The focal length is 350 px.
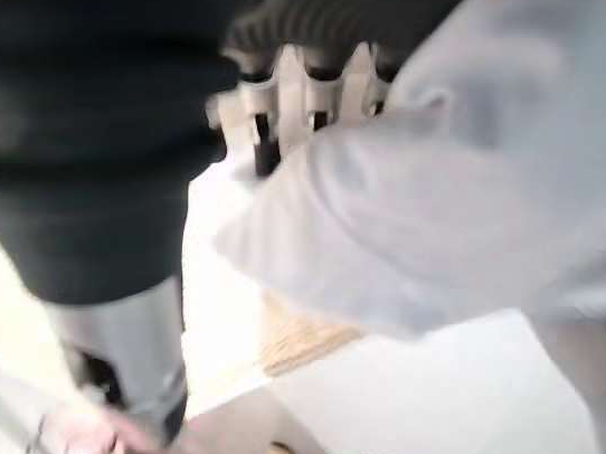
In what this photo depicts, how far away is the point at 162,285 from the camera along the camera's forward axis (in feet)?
0.30

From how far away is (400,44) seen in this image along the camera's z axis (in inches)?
4.72

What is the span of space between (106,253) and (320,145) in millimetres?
88

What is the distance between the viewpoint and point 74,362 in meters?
0.09

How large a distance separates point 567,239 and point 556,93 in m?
0.05

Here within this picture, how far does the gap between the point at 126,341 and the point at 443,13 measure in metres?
0.13

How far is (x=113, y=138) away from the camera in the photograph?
64mm

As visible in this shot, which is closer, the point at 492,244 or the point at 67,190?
the point at 67,190

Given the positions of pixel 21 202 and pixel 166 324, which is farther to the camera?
pixel 166 324

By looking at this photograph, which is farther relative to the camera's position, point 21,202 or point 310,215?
point 310,215

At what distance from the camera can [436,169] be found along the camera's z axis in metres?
0.12

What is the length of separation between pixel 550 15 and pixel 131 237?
12.6 centimetres

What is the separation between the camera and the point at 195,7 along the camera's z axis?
62 millimetres

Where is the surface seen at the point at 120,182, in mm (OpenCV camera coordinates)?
(-35, -8, 66)

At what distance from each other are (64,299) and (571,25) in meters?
0.15

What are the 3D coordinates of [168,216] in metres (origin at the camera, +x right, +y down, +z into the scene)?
(-0.031, -0.002, 0.080)

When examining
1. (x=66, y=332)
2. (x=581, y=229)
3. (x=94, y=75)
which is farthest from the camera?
(x=581, y=229)

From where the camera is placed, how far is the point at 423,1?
10.8 cm

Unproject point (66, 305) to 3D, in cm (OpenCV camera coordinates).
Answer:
(-5.9, 2.0, 8.3)

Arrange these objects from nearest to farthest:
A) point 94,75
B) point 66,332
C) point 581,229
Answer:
1. point 94,75
2. point 66,332
3. point 581,229

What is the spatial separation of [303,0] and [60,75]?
0.06 meters

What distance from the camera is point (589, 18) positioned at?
10.6cm

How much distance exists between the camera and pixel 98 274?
80 millimetres
